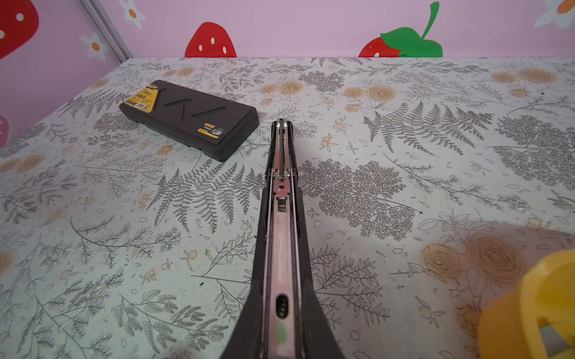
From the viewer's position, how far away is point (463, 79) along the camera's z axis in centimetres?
32.0

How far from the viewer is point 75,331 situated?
179 mm

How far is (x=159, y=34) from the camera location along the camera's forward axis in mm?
519

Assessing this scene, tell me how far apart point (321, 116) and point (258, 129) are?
96mm

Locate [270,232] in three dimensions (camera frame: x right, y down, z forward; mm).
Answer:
(-10, 27, 114)

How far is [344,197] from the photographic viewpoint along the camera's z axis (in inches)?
8.87

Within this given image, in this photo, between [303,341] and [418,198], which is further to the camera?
[418,198]

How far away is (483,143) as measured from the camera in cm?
24.5

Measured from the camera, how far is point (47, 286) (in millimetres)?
205

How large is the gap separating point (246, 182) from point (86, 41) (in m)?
0.623

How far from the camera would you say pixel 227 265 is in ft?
0.646

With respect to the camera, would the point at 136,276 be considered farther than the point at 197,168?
No

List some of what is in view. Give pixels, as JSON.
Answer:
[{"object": "black stapler", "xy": [281, 173]}]

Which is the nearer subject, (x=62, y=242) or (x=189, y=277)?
(x=189, y=277)

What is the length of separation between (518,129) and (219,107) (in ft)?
1.262

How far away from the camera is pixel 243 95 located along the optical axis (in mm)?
369

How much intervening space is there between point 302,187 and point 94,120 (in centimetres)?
42.5

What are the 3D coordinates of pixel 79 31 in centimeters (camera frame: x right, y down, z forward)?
(-51.4, -34.4, 49.2)
